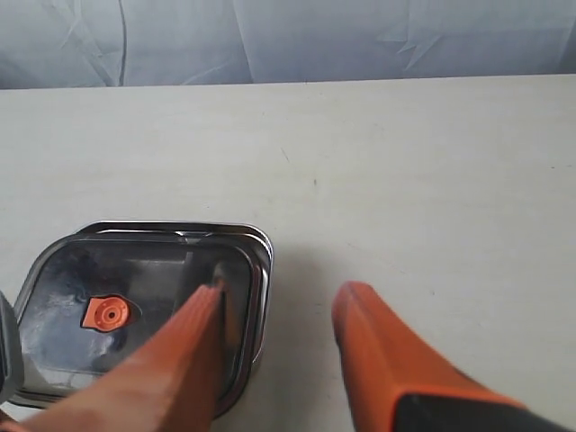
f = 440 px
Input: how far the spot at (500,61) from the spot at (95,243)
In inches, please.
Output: In the real scene, the spot at (500,61) and the spot at (95,243) are separated by 24.8 inches, point to point.
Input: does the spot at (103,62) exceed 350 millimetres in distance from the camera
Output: yes
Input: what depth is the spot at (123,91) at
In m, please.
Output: The distance between the lens and the spot at (123,91) is 0.673 metres.
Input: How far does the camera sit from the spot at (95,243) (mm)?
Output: From where the picture was taken, the spot at (95,243) is about 444 millimetres away.
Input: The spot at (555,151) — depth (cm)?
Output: The spot at (555,151) lies at roughly 52.8 centimetres from the camera.
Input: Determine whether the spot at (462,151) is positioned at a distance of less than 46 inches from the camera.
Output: yes
